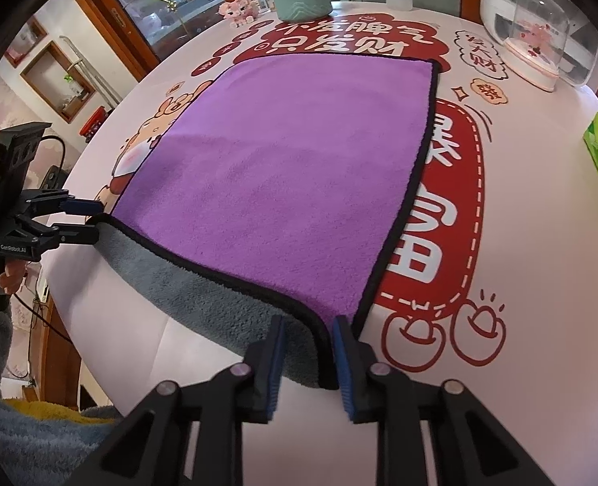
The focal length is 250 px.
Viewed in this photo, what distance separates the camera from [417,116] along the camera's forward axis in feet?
0.578

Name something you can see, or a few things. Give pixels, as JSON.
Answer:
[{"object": "clear dome", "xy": [536, 37]}]

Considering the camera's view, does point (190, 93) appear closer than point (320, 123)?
No

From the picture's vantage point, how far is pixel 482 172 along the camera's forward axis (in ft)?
0.484

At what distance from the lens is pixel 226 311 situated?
0.142 m

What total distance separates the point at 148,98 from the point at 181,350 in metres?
0.469

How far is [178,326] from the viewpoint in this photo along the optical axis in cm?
16.0

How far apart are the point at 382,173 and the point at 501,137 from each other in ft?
0.451

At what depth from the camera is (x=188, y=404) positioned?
0.061 meters

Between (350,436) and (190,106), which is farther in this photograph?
(190,106)

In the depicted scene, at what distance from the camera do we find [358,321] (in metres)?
0.131

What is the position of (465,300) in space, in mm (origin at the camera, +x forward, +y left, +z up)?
(121, -101, -34)

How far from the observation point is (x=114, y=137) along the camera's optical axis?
335mm

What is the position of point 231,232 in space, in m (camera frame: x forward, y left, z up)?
(0.173, 0.049, 0.008)

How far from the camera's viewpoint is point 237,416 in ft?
0.190

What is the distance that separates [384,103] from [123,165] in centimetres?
33.7

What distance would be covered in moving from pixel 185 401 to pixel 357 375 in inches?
2.31

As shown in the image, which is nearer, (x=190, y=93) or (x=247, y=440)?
(x=247, y=440)
